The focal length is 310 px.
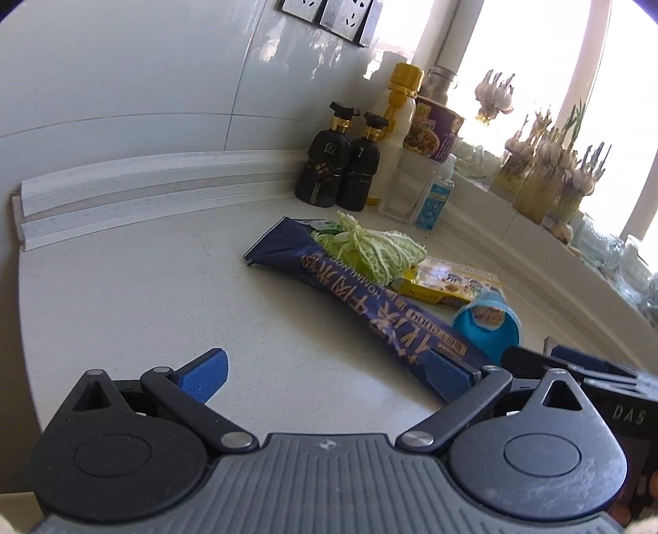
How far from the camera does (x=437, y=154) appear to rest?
1.527 feet

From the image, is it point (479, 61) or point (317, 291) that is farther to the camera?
point (479, 61)

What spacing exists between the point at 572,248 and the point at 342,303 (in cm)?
38.4

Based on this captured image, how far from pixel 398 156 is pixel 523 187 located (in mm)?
209

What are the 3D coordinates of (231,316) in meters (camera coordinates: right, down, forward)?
(-0.066, 0.030, 0.197)

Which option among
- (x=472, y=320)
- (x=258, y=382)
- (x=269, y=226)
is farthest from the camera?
(x=269, y=226)

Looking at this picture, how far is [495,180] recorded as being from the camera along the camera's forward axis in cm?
42.8

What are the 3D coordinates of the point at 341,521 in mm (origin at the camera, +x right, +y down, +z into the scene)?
(2, 41, 36)

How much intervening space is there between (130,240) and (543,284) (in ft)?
1.72

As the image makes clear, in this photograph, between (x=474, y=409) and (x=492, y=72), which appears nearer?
(x=474, y=409)

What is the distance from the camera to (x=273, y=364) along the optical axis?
0.18 meters

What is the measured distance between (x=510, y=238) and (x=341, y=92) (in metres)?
0.34

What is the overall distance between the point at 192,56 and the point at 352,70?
0.794 ft

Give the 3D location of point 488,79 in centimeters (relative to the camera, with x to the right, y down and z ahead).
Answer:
(27.3, -32.7, 36.9)

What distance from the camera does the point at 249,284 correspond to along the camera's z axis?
0.757 feet

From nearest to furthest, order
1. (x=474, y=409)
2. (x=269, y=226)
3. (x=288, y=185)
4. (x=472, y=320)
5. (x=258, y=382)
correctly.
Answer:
1. (x=474, y=409)
2. (x=258, y=382)
3. (x=472, y=320)
4. (x=269, y=226)
5. (x=288, y=185)

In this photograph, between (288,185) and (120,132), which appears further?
(288,185)

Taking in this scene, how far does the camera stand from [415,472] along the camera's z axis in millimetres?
46

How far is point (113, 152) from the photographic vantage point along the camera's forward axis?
0.21m

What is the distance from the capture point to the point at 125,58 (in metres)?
0.16

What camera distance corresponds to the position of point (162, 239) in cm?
23.9

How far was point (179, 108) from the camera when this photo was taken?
0.23 m

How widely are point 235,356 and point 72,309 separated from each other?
0.12 meters
